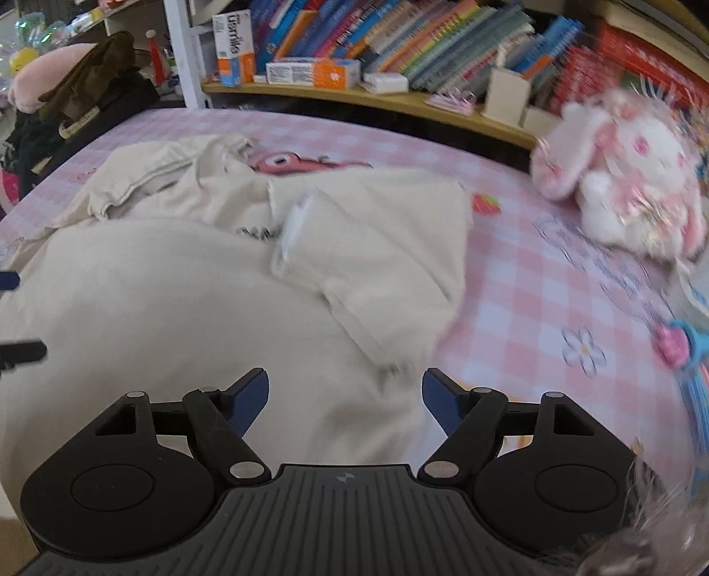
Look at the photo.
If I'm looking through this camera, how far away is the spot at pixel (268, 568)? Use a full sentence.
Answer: The camera sees the spot at pixel (268, 568) at a depth of 1.3 inches.
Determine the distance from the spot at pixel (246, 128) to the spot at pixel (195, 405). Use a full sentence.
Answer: The Euclidean distance from the spot at pixel (246, 128) to the spot at pixel (195, 405) measures 17.9 inches.
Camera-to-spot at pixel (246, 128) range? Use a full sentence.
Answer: In camera coordinates, the spot at pixel (246, 128) has a depth of 16.9 inches.
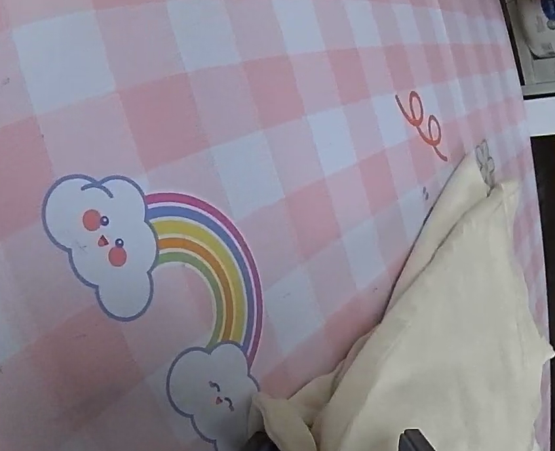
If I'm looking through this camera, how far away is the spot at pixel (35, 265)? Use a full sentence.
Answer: The camera sees the spot at pixel (35, 265) at a depth of 4.1 inches.
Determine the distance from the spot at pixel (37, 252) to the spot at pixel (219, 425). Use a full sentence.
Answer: The Euclidean distance from the spot at pixel (37, 252) to the spot at pixel (219, 425) measures 3.0 inches.
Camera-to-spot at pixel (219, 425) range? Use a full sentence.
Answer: In camera coordinates, the spot at pixel (219, 425) has a depth of 5.5 inches.
